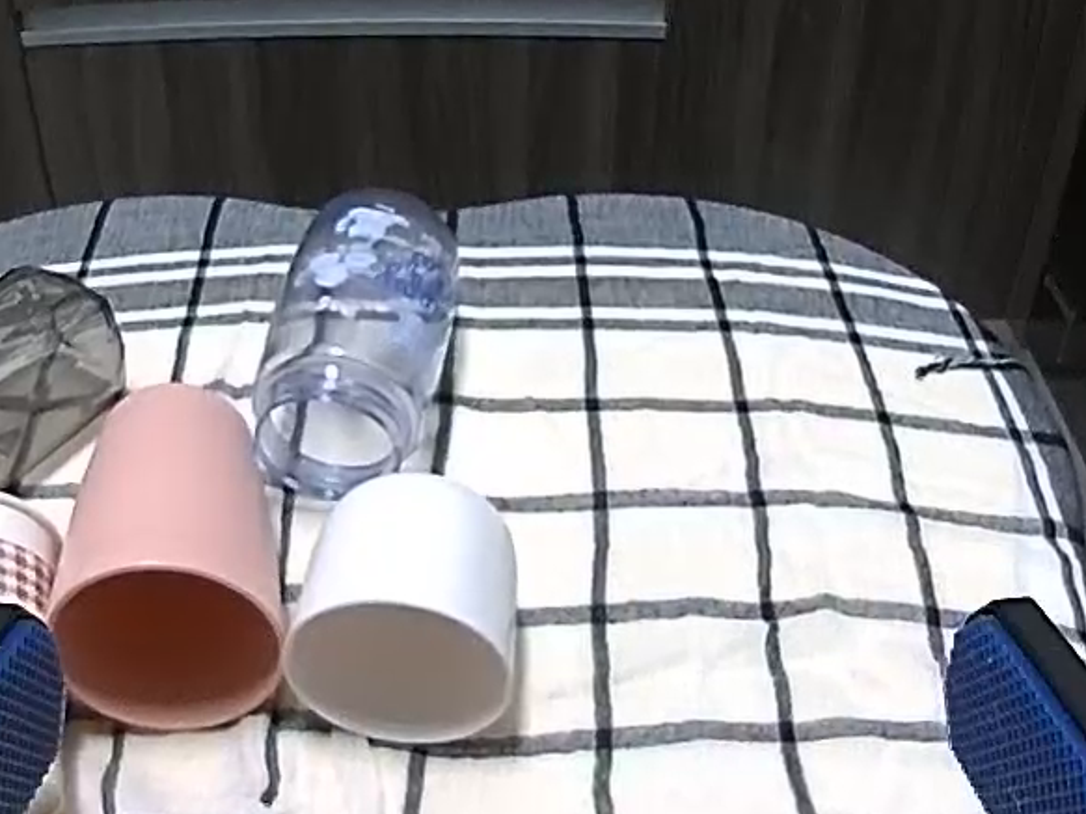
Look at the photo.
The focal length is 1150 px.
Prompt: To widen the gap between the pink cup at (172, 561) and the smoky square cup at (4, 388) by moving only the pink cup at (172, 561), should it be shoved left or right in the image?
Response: right

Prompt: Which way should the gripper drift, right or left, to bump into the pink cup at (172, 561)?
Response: left

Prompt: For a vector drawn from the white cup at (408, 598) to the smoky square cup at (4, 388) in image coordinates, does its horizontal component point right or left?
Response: left

